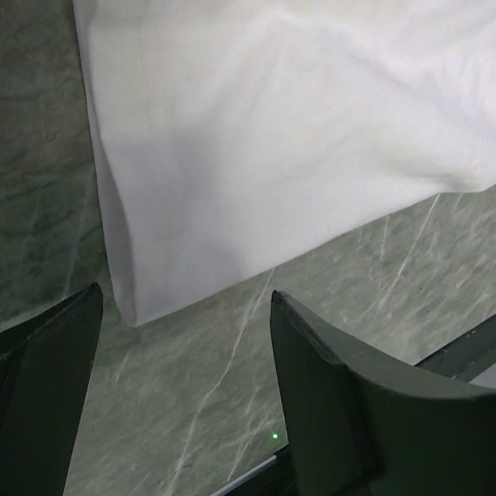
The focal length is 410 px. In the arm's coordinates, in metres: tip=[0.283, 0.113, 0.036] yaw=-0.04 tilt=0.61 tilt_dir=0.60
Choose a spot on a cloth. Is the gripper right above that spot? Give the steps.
Cloth: pixel (260, 128)
Going straight down, the gripper lands at: (160, 269)
Offset right in the image ~ 0.049 m
Offset up in the image ~ 0.051 m
Image right, in the arm's axes = (cos(yaw), sin(yaw)) = (cos(-0.04), sin(-0.04)) = (0.999, -0.040)
Image up, in the arm's axes = (-sin(yaw), cos(yaw)) = (0.040, 0.999)
Move = offset right * image right + offset up * image up = 0.049 * (0.999, -0.040) + 0.051 * (0.040, 0.999) = (0.051, 0.049) m
Goal = tip + move = (0.283, 0.113) + (0.051, 0.049) = (0.334, 0.162) m
Distance to move = sqrt(0.051**2 + 0.049**2) = 0.071 m
Lined up (within 0.02 m)? 0.071 >= 0.02, so no
